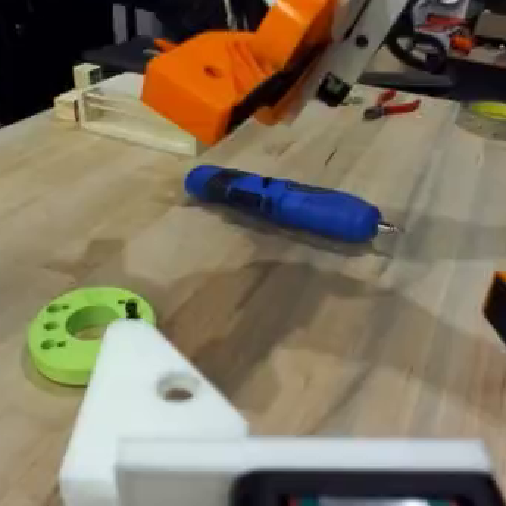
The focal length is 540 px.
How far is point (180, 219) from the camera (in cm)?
54.5
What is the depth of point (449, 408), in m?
0.359
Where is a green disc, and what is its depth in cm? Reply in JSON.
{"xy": [74, 319], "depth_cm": 39.2}
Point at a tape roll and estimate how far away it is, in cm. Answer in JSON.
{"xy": [499, 121], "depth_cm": 76.1}
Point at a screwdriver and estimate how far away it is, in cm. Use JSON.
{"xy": [328, 212], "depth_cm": 50.3}
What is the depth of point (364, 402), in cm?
36.1
